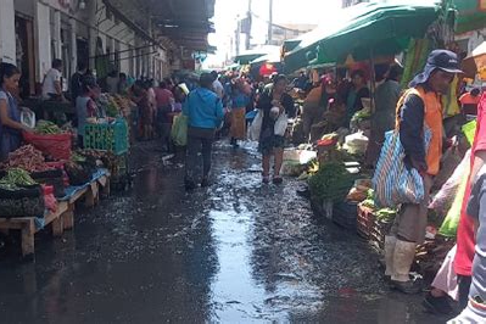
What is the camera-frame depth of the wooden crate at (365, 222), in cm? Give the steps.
Opposite edges: (366, 206), (366, 238)
True size across the view ≈ 35.6 cm
Apparent size = 238 - 206 = 32 px
Focal length ≈ 570 px
Distance from the camera = focal length * true size / apparent size = 570 * 35.6 / 32 = 634.1 cm
